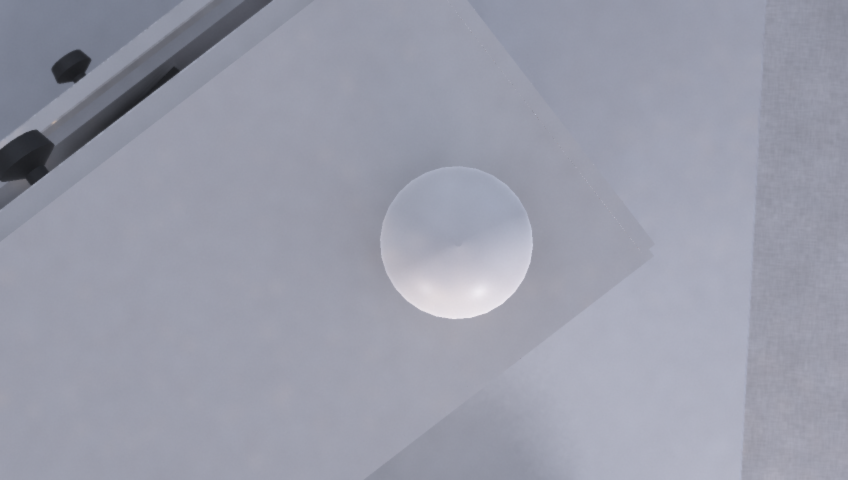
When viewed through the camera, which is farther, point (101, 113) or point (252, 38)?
point (101, 113)

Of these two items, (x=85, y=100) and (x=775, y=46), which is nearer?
(x=85, y=100)

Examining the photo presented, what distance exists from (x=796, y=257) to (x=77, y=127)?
43.36 inches

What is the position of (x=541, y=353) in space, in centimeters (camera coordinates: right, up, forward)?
(8.4, -8.1, 93.7)

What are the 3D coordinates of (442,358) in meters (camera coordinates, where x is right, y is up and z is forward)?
(0.007, -0.047, 0.517)

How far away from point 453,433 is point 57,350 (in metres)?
0.461

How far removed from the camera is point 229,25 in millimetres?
886

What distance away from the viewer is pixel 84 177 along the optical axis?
51.8 centimetres

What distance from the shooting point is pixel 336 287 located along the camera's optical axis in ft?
1.698

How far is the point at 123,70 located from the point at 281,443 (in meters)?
0.397

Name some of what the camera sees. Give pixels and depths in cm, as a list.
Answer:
- ball (456, 242): 46.1 cm

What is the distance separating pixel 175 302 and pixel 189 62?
0.415 metres

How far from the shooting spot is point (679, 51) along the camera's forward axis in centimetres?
93.8

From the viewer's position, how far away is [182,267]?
1.698ft

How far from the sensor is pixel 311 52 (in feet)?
1.699

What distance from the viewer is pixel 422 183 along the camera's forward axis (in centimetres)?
47.6

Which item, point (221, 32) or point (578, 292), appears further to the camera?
point (221, 32)

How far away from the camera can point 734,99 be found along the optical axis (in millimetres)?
938
